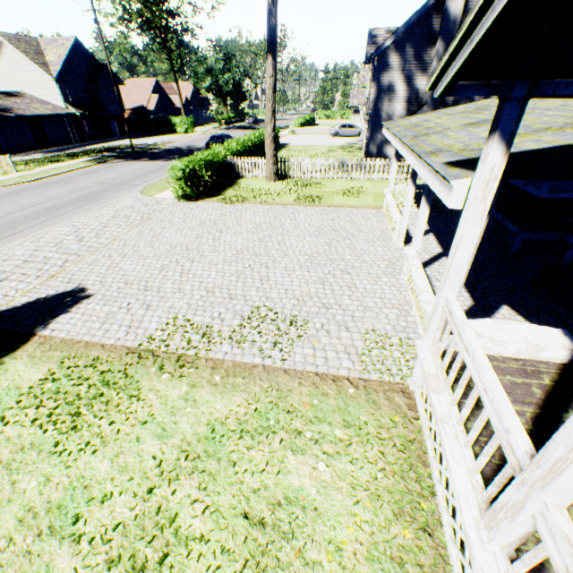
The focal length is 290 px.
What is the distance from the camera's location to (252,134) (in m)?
25.3

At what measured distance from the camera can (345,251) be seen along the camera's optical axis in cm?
980

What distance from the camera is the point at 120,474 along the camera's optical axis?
13.3ft

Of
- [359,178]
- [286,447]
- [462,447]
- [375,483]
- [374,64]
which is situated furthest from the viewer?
[374,64]

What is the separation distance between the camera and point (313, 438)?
4.42m

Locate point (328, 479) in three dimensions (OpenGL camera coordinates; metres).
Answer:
(0.57, -2.65, -3.94)

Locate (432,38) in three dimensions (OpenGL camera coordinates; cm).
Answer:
(948, 1603, -1855)

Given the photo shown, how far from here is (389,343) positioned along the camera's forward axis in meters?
6.09

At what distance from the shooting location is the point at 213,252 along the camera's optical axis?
9875mm

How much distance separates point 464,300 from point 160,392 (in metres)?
7.30

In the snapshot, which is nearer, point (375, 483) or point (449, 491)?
point (449, 491)

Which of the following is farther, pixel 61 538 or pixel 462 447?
pixel 61 538

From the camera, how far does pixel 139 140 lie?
39.9 m

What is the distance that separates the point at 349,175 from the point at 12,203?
741 inches

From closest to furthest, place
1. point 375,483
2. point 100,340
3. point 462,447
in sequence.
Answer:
point 462,447, point 375,483, point 100,340

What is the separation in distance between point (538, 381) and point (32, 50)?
176ft

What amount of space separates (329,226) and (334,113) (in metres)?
68.3

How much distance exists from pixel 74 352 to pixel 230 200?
35.0 feet

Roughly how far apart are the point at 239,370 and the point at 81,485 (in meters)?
2.74

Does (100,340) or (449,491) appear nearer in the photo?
(449,491)

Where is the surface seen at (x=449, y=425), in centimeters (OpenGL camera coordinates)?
(195, -166, -342)

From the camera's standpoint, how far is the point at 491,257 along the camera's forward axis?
922 centimetres

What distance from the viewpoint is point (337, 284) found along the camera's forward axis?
8062mm
